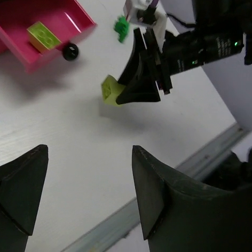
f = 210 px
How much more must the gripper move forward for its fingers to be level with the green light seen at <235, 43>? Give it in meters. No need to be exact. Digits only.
0.19
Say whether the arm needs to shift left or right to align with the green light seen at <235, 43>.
right
